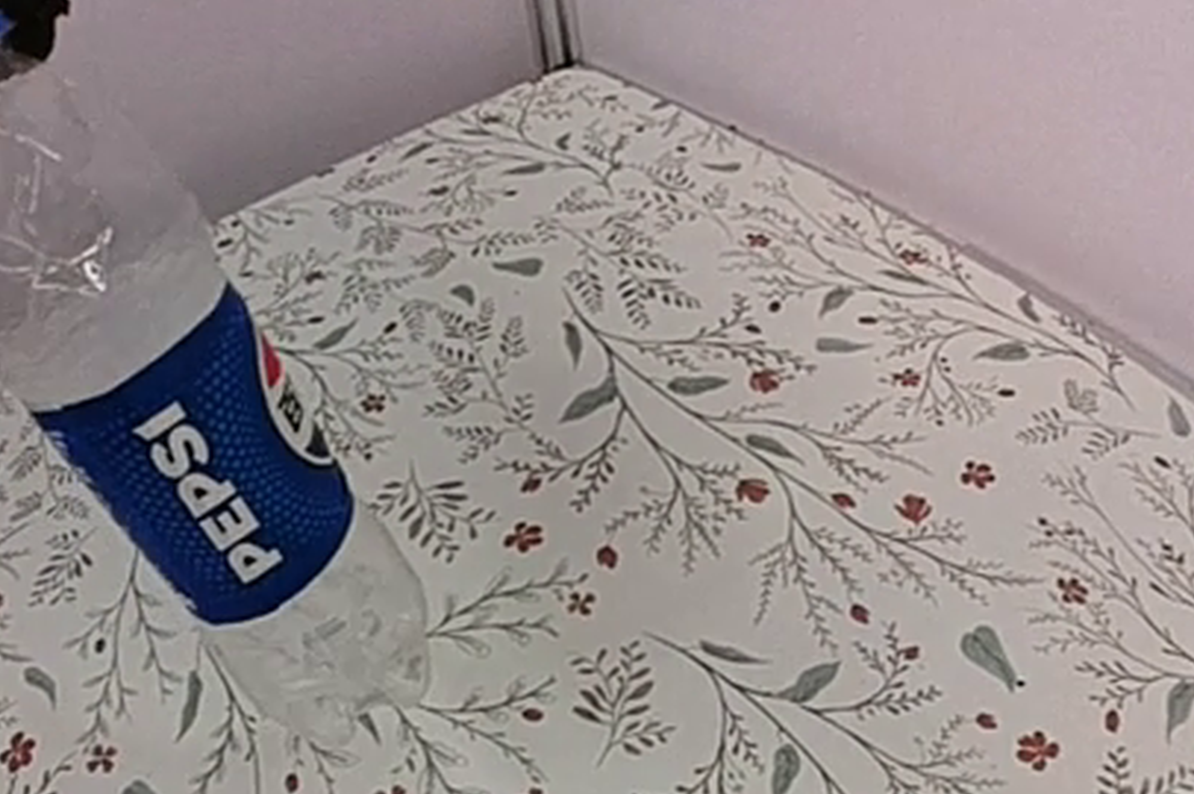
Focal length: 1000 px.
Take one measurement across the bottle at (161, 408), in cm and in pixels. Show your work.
True size ≈ 5.3 cm
Edge pixels: (81, 473), (258, 332)
Size in pixels = √((258 - 81)² + (473 - 332)²) = 226 px
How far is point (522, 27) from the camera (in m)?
0.797
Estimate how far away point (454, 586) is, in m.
0.434
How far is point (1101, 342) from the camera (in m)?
0.468
